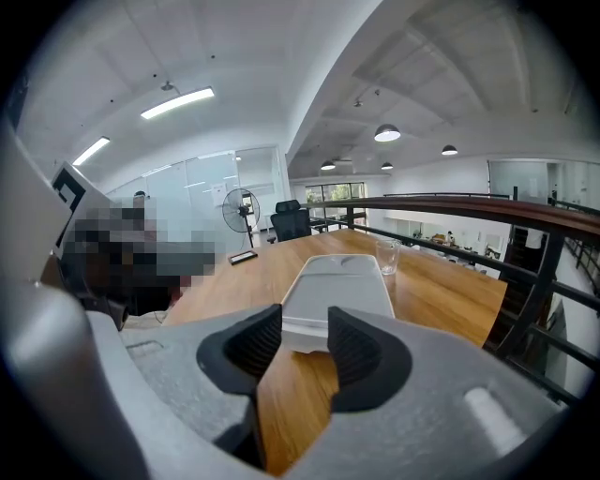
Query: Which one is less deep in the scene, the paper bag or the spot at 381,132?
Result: no paper bag visible
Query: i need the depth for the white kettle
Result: no white kettle in view
